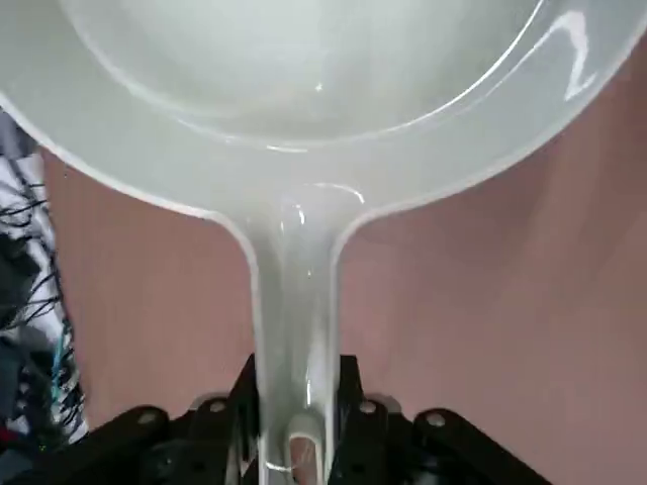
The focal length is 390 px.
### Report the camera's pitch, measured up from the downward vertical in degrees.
approx. 28°

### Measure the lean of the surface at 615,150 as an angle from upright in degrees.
approx. 90°

